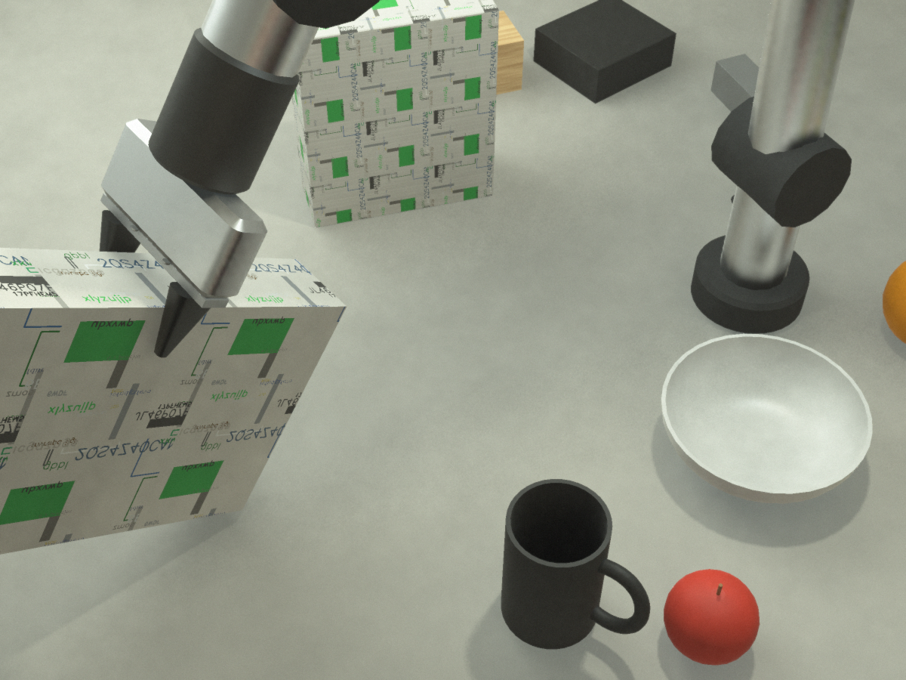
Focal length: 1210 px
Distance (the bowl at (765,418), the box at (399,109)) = 393 millimeters
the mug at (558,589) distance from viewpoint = 748 millimeters
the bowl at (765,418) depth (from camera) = 933 millimeters
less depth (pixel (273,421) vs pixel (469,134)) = pixel (273,421)
